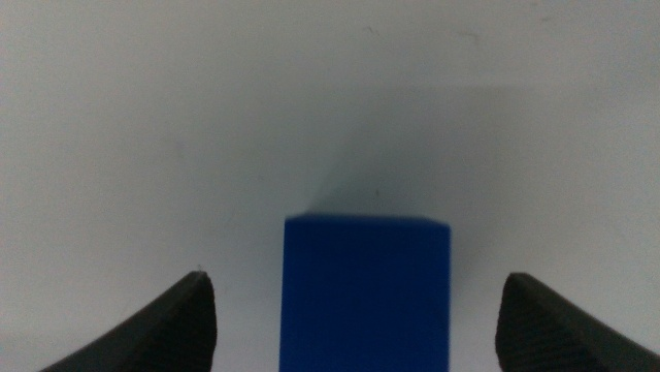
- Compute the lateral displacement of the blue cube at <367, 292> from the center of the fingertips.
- 0.5 centimeters to the right
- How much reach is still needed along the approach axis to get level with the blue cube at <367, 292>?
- 1.4 centimeters
